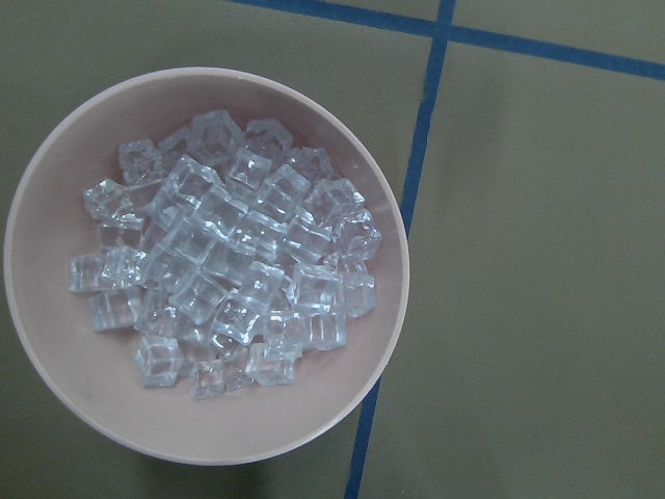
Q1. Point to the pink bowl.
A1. x=62, y=342

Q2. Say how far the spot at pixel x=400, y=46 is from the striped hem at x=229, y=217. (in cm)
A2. Not in frame.

